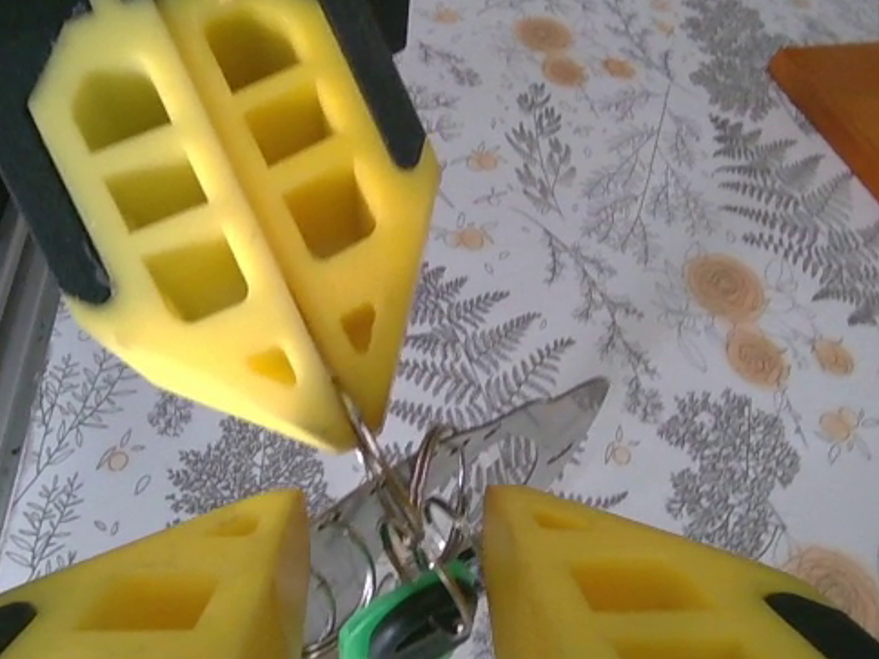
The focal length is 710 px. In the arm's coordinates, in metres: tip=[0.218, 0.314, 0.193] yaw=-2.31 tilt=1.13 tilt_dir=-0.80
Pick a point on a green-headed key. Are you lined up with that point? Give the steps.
Green-headed key: pixel (411, 638)
Where the gripper would land if lowered vertically: below the picture
Offset right in the picture ≈ 0.005 m
Offset up in the picture ≈ -0.009 m, ignoring height (the point only appears above the landing spot because of the viewpoint)
Picture right, in the arm's axes = (cos(yaw), sin(yaw)) = (cos(-2.31), sin(-2.31)) = (-0.674, -0.739)
Picture up, in the arm's axes = (-sin(yaw), cos(yaw)) = (0.739, -0.674)
Move = offset right × picture right + offset up × picture up = 0.005 × (-0.674, -0.739) + (-0.009) × (0.739, -0.674) = (-0.010, 0.002) m
New position = tip + move = (0.218, 0.314) + (-0.010, 0.002) = (0.208, 0.316) m
Length of the move = √((-0.010)² + 0.002²) = 0.010 m
Lined up (within 0.02 m)? 0.010 < 0.02, so yes
